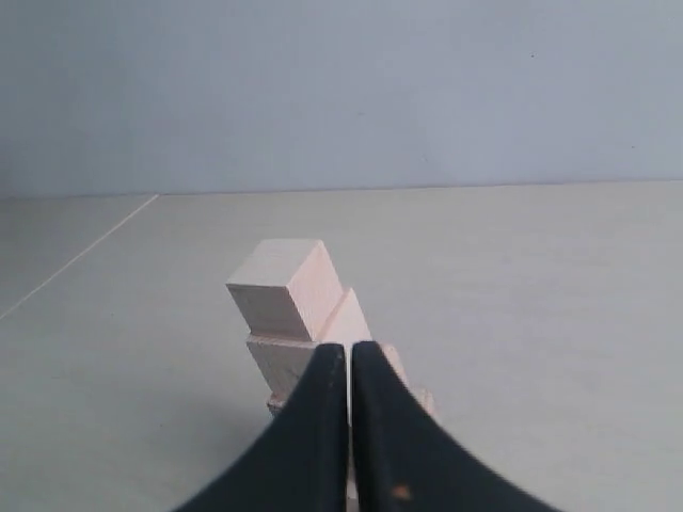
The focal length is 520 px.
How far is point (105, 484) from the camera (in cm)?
48.9
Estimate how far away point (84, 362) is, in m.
0.662
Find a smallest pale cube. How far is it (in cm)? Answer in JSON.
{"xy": [285, 288], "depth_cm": 24.8}
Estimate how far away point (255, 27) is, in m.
0.713
